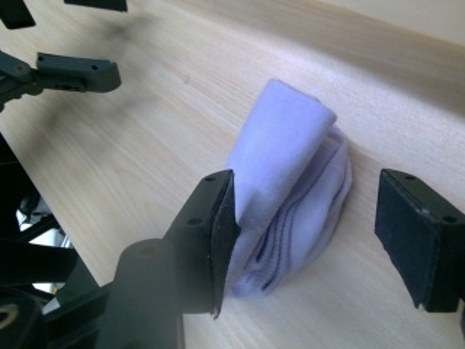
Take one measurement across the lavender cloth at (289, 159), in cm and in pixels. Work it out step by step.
Real size ≈ 7.8 cm
Endpoints: (289, 86), (289, 274)
Size in the image = 274 - 86 = 188 px
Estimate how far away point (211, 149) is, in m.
0.18
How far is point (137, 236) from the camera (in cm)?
20.1
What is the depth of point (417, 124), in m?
0.13
